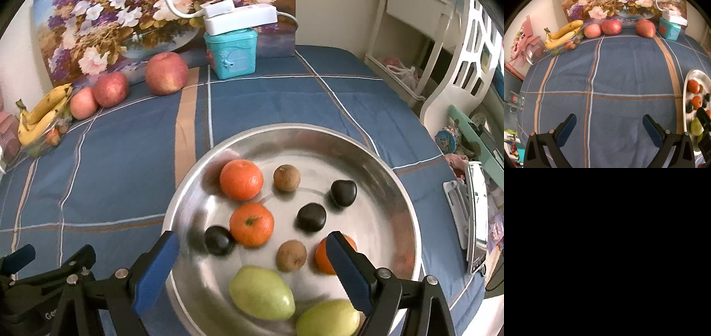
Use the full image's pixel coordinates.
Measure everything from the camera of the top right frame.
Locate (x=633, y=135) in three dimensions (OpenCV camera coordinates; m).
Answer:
(0.046, 0.083, 0.124)

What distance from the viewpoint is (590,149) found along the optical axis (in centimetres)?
12.6

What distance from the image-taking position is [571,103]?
173mm

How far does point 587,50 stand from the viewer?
0.758 feet

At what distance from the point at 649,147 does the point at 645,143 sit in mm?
13

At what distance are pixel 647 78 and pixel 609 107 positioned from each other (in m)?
0.10

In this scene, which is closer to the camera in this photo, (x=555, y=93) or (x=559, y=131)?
(x=559, y=131)

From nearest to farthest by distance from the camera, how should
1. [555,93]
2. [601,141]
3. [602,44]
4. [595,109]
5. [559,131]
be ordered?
1. [559,131]
2. [601,141]
3. [595,109]
4. [555,93]
5. [602,44]

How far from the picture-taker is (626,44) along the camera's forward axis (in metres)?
0.21

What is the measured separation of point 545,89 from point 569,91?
4.75 inches

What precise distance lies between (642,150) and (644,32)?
1.054ft

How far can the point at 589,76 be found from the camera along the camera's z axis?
190 millimetres

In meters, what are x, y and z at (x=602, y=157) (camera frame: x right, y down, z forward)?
(-0.013, 0.132, 0.116)

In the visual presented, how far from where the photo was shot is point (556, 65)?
0.807 feet

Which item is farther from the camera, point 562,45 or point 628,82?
point 562,45

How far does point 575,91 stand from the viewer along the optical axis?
0.18m

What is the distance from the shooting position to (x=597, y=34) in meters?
0.24
